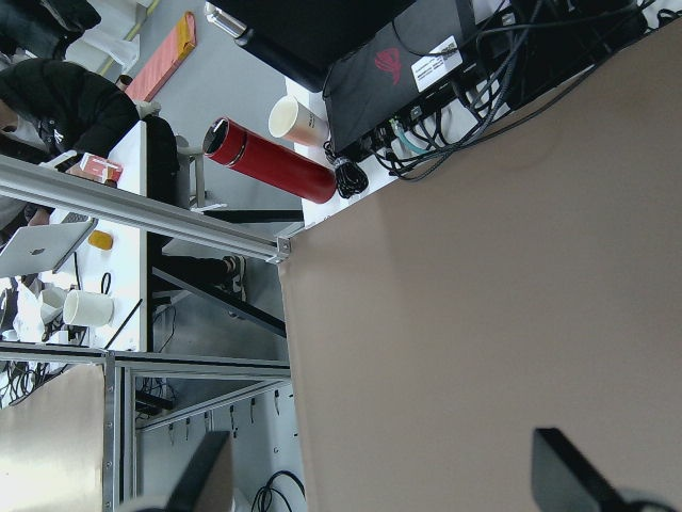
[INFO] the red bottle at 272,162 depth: 76 cm
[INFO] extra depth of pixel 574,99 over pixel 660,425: 12 cm
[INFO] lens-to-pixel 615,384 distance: 46 cm
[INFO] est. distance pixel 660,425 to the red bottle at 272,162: 59 cm
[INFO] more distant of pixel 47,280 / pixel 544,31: pixel 47,280
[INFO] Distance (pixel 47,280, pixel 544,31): 181 cm
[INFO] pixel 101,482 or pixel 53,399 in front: pixel 101,482
